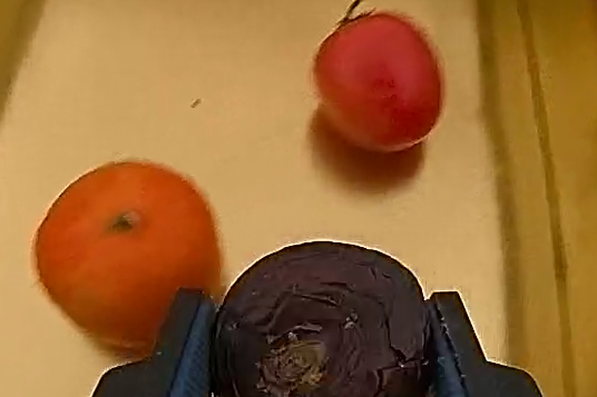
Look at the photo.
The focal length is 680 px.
Question: If the right half of the photo were blacked out, could you still see the orange mandarin at pixel x=126, y=247?
Answer: yes

Question: Suppose a bug flipped the camera feed horizontally. Would the red tomato at pixel x=377, y=78 then show up to the right or left of the orange mandarin at pixel x=126, y=247?
Answer: left

Question: If the gripper ignored the item closer to the image's bottom edge, which of the dark purple-brown round fruit at pixel x=320, y=358 or the red tomato at pixel x=377, y=78 would it pick?
Answer: the red tomato

Question: In a NumPy image array indexed as img[row, col] with row 0 at the top, is the row index of the dark purple-brown round fruit at pixel x=320, y=358 smaller than that of the red tomato at pixel x=377, y=78?
Answer: no

